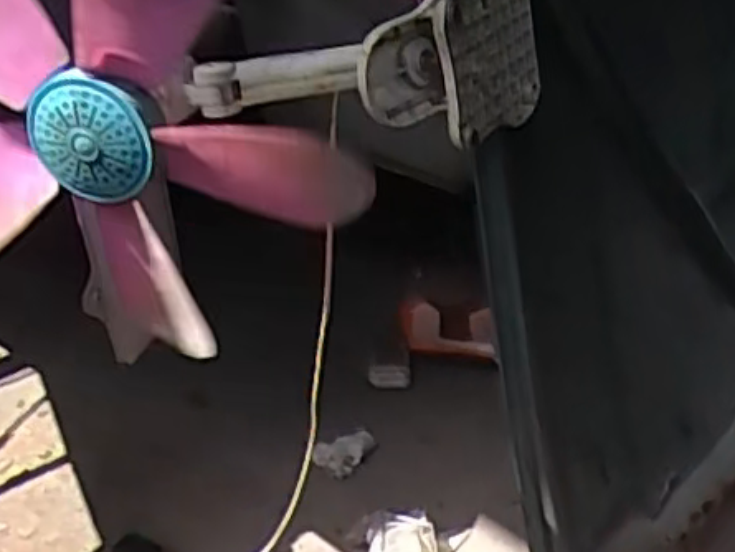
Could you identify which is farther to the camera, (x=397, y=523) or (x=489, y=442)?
(x=489, y=442)

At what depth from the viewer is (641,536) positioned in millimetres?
883

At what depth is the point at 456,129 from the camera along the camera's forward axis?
0.545m

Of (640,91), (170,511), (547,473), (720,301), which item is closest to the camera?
(547,473)

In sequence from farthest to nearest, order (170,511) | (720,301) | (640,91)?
(170,511)
(640,91)
(720,301)

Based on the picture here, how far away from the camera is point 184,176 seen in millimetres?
548

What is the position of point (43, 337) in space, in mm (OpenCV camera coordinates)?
(-477, 92, 1441)

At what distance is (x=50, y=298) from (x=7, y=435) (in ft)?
1.682

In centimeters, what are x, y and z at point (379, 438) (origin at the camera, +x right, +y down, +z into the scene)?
(1.7, 22.2, 128.4)

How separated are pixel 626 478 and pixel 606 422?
0.062 m

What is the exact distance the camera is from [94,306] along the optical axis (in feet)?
2.770

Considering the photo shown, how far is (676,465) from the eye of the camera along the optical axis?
952 millimetres

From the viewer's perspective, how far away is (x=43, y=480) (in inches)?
47.32

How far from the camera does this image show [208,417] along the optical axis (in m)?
1.332

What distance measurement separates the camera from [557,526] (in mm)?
772

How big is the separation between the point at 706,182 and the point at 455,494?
0.480 metres

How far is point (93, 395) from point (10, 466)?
0.536 feet

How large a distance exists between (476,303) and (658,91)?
1.355 feet

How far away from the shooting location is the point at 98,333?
87.6 centimetres

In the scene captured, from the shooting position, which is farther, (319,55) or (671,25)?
(671,25)

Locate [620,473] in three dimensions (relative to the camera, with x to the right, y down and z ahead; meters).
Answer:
(0.249, 0.194, 0.904)

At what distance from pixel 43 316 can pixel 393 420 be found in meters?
0.570
